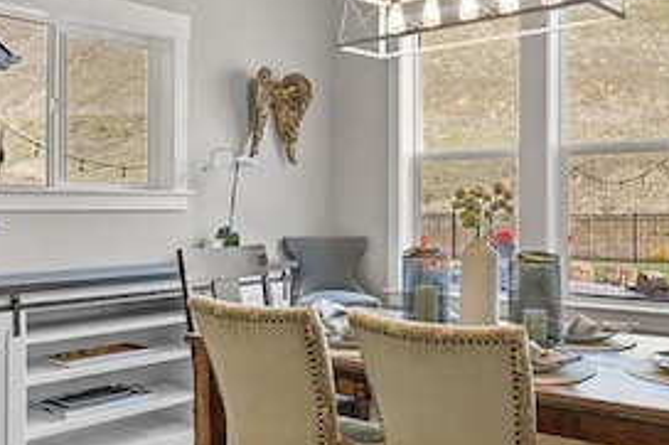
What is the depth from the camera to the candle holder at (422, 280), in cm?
263.5
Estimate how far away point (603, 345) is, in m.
2.600
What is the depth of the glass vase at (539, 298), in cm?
256.6
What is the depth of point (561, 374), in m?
2.162
